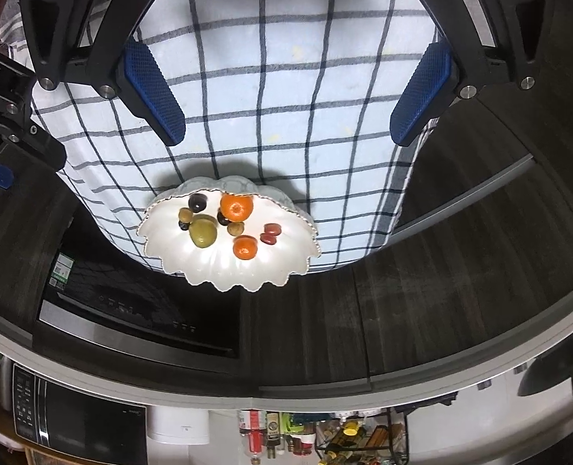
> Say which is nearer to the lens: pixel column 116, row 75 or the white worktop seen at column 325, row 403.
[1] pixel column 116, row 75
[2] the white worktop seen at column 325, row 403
[1] pixel column 116, row 75
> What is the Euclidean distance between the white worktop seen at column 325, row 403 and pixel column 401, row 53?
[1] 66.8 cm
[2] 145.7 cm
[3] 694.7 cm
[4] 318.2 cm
[1] 66.8 cm
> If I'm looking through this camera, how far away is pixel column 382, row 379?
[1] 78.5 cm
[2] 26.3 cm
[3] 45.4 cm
[3] 45.4 cm
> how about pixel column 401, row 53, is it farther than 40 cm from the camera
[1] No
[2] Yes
[1] No
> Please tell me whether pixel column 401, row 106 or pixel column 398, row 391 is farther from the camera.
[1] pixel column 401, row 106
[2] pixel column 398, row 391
[2] pixel column 398, row 391
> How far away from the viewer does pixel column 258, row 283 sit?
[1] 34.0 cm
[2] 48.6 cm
[2] 48.6 cm
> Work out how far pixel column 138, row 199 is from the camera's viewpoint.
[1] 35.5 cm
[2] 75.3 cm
[1] 35.5 cm
